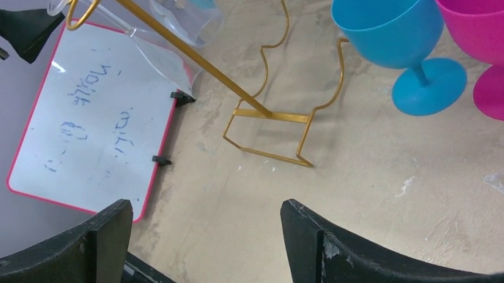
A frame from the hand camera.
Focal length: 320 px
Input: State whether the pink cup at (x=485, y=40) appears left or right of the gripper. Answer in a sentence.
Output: Aligning the TCP with the pink cup at (x=485, y=40) requires a shift to the right.
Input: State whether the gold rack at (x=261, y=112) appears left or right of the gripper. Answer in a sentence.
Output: Aligning the TCP with the gold rack at (x=261, y=112) requires a shift to the right.
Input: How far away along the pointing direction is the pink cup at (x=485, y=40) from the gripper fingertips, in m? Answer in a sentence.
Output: The forward distance from the fingertips along the gripper's axis to the pink cup at (x=485, y=40) is 0.134 metres.
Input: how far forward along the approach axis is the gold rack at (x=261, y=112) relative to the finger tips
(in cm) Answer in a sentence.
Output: Along the gripper's pointing direction, the gold rack at (x=261, y=112) lies ahead of the fingertips by 28.2 centimetres.
